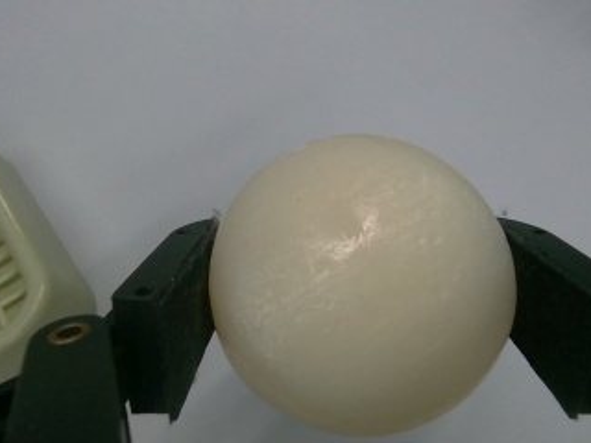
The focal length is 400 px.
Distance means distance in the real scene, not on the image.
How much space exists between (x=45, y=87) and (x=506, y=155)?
25.6cm

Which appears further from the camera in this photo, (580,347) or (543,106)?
(543,106)

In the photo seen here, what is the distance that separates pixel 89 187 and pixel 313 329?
168mm

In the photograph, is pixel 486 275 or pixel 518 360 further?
pixel 518 360

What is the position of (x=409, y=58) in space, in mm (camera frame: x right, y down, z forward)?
(68, -98, 238)

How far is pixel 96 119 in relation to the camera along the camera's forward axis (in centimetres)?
21.9

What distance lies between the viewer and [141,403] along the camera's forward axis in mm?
71

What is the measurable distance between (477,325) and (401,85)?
0.606 feet

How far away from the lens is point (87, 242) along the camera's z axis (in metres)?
0.185

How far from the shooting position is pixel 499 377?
0.506 feet

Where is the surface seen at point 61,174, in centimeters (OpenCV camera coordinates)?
(-11.6, -2.3, 20.3)

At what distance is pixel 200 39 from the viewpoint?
0.810ft

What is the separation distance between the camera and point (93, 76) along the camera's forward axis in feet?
0.767

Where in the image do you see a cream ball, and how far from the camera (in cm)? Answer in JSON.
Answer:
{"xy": [361, 285], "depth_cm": 7.2}

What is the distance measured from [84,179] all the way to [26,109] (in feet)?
0.203

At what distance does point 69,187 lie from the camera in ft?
0.653

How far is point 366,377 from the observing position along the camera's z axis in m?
0.069

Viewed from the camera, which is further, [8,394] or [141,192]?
[141,192]
